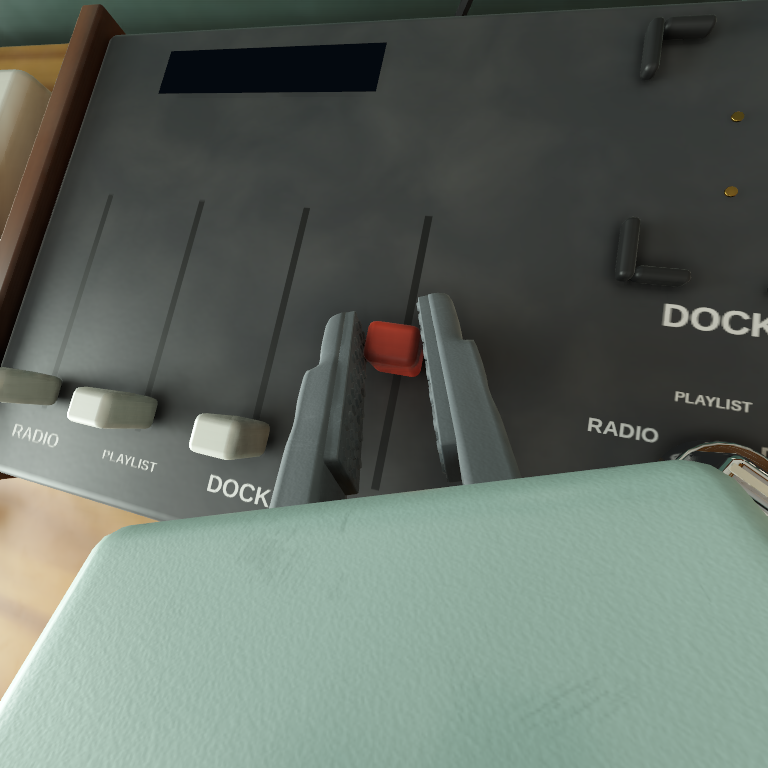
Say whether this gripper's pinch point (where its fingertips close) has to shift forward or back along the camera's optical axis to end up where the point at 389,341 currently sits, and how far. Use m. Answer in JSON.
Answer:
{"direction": "back", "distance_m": 0.024}

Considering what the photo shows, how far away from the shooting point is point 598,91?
13.2 cm

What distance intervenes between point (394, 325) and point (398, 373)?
0.071 feet

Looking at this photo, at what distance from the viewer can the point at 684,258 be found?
4.62 inches

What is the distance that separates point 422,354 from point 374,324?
23 millimetres

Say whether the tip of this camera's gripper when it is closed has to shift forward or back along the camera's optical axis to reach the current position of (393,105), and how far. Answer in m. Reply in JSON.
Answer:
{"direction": "forward", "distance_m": 0.018}

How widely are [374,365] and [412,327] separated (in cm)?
1.9

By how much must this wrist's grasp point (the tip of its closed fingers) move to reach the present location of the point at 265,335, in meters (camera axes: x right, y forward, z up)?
(-0.054, 0.013, -0.013)

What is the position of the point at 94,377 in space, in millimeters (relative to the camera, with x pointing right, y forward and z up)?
(-136, 156, 3)

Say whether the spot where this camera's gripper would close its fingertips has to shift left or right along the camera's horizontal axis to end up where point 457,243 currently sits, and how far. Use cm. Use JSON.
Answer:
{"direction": "right", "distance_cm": 2.7}

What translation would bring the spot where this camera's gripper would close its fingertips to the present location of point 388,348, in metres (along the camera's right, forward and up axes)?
(-0.001, -0.024, -0.023)

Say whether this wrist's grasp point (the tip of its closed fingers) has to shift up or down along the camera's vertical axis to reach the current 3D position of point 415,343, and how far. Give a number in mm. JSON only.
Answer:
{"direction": "down", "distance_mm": 22}

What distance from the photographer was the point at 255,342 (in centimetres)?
14.3

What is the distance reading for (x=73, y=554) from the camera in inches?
8.36

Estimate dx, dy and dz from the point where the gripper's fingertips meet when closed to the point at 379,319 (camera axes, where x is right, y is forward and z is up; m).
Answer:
(-0.004, 0.004, -0.008)

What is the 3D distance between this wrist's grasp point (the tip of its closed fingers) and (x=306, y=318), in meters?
0.04

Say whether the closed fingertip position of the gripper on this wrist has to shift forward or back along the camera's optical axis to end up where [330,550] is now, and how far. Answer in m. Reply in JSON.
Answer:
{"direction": "back", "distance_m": 0.090}

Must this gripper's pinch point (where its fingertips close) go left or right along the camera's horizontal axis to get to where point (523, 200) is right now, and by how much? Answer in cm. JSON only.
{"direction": "right", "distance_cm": 5.3}

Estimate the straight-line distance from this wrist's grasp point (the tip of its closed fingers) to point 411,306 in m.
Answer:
0.009

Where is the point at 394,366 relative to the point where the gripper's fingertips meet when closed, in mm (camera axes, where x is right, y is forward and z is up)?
(1, -21, -29)
